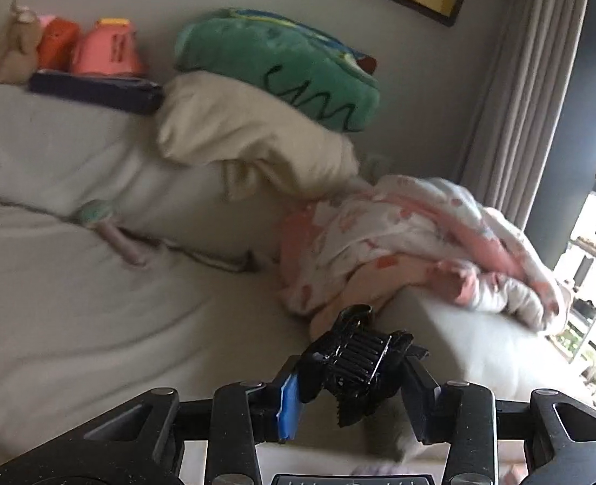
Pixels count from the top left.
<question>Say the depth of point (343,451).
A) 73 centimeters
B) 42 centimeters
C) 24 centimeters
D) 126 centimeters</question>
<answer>B)</answer>
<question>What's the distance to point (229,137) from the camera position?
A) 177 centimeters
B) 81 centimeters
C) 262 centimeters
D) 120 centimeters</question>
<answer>B)</answer>
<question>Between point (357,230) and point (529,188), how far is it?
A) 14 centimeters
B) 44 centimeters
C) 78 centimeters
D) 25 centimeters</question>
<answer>B)</answer>
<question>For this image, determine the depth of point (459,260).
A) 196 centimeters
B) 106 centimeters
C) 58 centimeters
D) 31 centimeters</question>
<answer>C)</answer>
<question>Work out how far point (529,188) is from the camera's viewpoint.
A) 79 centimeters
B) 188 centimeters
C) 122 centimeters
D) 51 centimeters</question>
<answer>A)</answer>
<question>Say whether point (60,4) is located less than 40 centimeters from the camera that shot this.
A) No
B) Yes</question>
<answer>A)</answer>
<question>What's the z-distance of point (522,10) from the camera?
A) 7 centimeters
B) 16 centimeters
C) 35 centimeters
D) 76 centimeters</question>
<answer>D)</answer>
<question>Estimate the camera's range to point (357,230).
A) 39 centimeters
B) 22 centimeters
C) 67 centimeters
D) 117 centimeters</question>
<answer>C)</answer>
